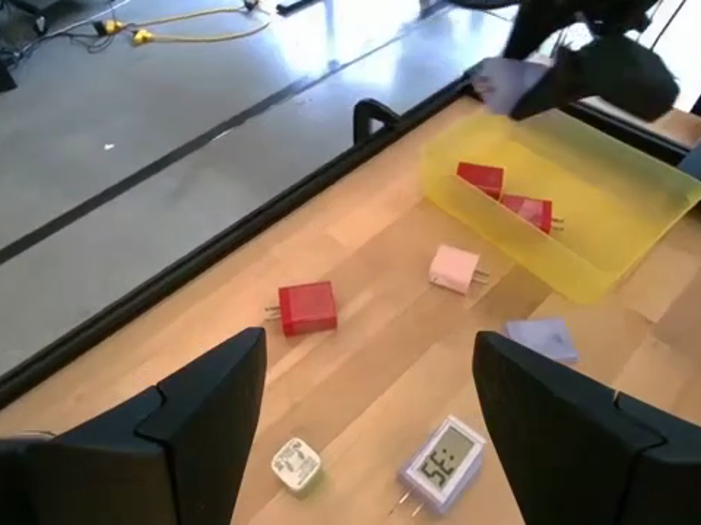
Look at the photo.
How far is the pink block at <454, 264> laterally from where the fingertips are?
About 0.126 m to the right, I think.
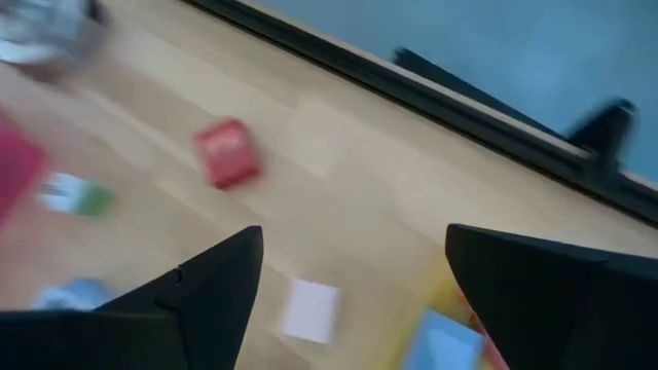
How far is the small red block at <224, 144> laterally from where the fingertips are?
About 0.107 m to the left, I think.
